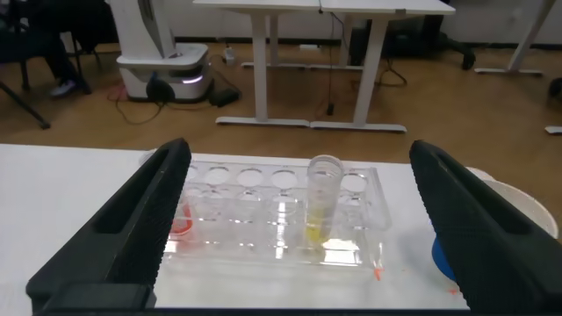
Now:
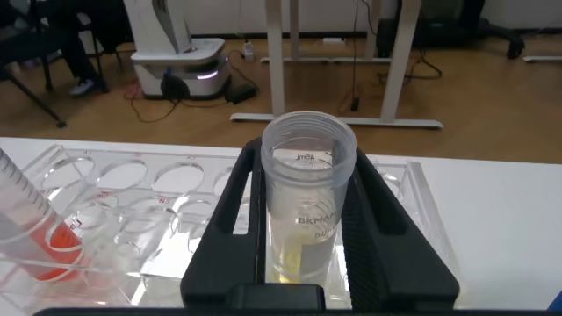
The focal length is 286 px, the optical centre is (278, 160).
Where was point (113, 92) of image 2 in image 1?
[95, 93]
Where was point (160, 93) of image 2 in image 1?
[145, 96]
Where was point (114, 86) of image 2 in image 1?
[96, 87]
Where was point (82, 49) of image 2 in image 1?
[63, 50]
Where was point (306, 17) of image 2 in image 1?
[285, 23]
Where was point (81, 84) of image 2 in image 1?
[62, 85]
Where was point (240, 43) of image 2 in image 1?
[221, 47]
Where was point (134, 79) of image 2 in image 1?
[117, 80]
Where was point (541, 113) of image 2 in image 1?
[487, 119]
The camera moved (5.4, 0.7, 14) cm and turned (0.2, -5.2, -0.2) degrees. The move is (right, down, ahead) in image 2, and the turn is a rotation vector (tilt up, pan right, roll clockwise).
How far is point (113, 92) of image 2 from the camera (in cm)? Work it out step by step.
Match in image 1: (95, 93)
Lens distortion: small
Without the rotation = (95, 93) rotated by (-0.2, 5.2, 0.2) degrees = (130, 97)
Parallax in x = 130 - 113 = 17 px
Pixels from centre = 130 - 278 = -148 px
Depth = (focal length * move right - pixels from centre * move ahead) / parallax = (286 * 5.4 - (-148) * 14) / 17 = (1544.4 - (-2072)) / 17 = 3616.4 / 17 = 212.7 cm
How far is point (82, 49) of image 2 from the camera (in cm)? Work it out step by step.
Match in image 1: (63, 50)
Lens distortion: small
Without the rotation = (63, 50) rotated by (-0.2, 5.2, 0.2) degrees = (102, 57)
Parallax in x = 102 - 82 = 20 px
Pixels from centre = 102 - 278 = -176 px
Depth = (focal length * move right - pixels from centre * move ahead) / parallax = (286 * 5.4 - (-176) * 14) / 20 = (1544.4 - (-2464)) / 20 = 4008.4 / 20 = 200.4 cm
